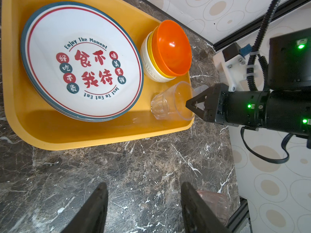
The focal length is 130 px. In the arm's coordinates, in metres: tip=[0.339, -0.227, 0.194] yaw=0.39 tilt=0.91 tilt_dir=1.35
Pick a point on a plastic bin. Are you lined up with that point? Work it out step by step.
Plastic bin: pixel (18, 99)
Spot straight below the gripper: (81, 166)
Offset right in the image ≈ -0.093 m
Offset up in the image ≈ 0.082 m
Image right, in the arm's axes = (cos(yaw), sin(yaw)) = (cos(0.39), sin(0.39)) = (0.925, 0.380)
Image up, in the arm's axes = (-sin(yaw), cos(yaw)) = (-0.380, 0.925)
Move = offset right * image right + offset up * image up = -0.093 * (0.925, 0.380) + 0.082 * (-0.380, 0.925) = (-0.117, 0.041) m
New position = tip + move = (0.339, -0.227) + (-0.117, 0.041) = (0.222, -0.186) m
Length of the move = sqrt((-0.117)^2 + 0.041^2) = 0.124 m
Lined up (within 0.02 m)? 0.124 >= 0.02, so no
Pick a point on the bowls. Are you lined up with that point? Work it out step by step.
Bowls: pixel (169, 48)
Spot straight below the gripper: (81, 166)
Offset right in the image ≈ 0.155 m
Offset up in the image ≈ 0.250 m
Image right, in the arm's axes = (cos(yaw), sin(yaw)) = (cos(0.39), sin(0.39)) = (0.925, 0.380)
Image up, in the arm's axes = (-sin(yaw), cos(yaw)) = (-0.380, 0.925)
Move = offset right * image right + offset up * image up = 0.155 * (0.925, 0.380) + 0.250 * (-0.380, 0.925) = (0.048, 0.290) m
New position = tip + move = (0.339, -0.227) + (0.048, 0.290) = (0.387, 0.063) m
Length of the move = sqrt(0.048^2 + 0.290^2) = 0.294 m
Lined up (within 0.02 m)? 0.294 >= 0.02, so no
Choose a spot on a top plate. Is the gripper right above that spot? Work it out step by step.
Top plate: pixel (81, 64)
Spot straight below the gripper: (81, 166)
Offset right in the image ≈ -0.025 m
Offset up in the image ≈ 0.165 m
Image right, in the arm's axes = (cos(yaw), sin(yaw)) = (cos(0.39), sin(0.39)) = (0.925, 0.380)
Image up, in the arm's axes = (-sin(yaw), cos(yaw)) = (-0.380, 0.925)
Move = offset right * image right + offset up * image up = -0.025 * (0.925, 0.380) + 0.165 * (-0.380, 0.925) = (-0.086, 0.143) m
New position = tip + move = (0.339, -0.227) + (-0.086, 0.143) = (0.253, -0.084) m
Length of the move = sqrt((-0.086)^2 + 0.143^2) = 0.167 m
Lined up (within 0.02 m)? 0.167 >= 0.02, so no
